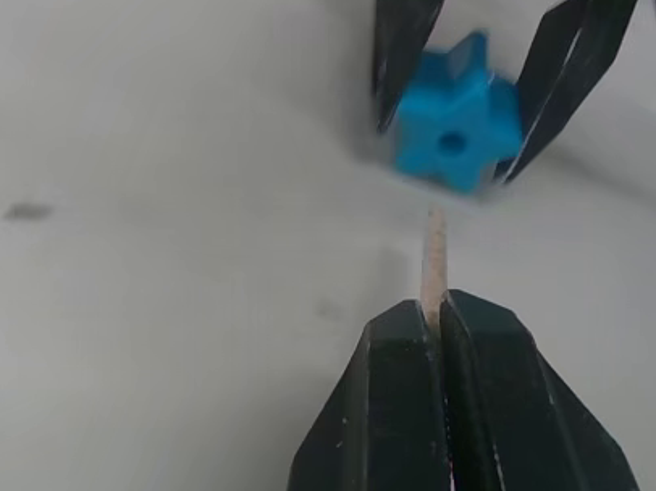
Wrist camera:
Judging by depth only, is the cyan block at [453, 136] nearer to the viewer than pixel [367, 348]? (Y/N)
N
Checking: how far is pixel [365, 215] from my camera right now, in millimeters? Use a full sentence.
The z-distance from the camera to pixel [365, 215] is 158mm.
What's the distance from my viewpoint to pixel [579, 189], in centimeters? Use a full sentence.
The distance between the lens and pixel [579, 189] is 19cm.
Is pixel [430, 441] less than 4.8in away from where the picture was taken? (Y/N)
Y
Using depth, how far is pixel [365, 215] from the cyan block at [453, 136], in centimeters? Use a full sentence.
The real-world distance between pixel [365, 215] and the cyan block at [453, 136] is approximately 3cm.
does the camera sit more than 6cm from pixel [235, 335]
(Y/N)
Y
